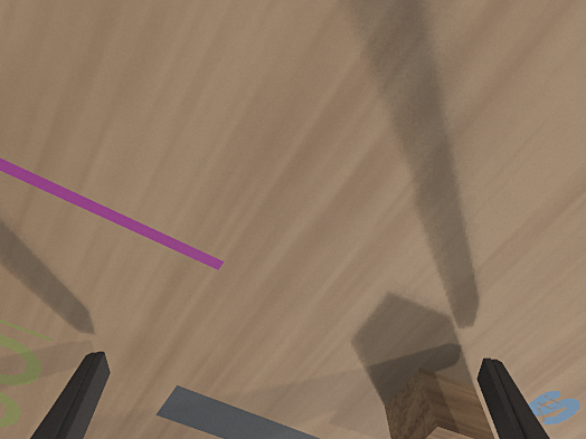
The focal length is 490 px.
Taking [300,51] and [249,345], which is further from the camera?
[249,345]

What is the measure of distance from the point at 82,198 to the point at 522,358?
5.02 inches

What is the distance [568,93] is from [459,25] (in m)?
0.028

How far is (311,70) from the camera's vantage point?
9.8cm

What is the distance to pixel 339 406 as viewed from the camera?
15.2 cm

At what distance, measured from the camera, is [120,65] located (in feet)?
0.319

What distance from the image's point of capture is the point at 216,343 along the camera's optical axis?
5.42 inches

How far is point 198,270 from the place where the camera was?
12.4cm

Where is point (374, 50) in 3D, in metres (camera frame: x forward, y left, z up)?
(0.096, -0.016, 0.033)

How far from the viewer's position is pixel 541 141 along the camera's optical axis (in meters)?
0.106

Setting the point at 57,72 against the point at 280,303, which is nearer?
the point at 57,72

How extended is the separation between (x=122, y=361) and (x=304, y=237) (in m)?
0.068

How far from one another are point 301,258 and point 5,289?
7.8 centimetres

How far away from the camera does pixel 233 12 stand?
92mm

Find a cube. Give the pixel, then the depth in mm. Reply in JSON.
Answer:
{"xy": [438, 427], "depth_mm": 127}

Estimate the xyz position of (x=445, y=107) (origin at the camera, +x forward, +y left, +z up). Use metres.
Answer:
(0.102, -0.032, 0.023)

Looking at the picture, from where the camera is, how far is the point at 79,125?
10.4 centimetres
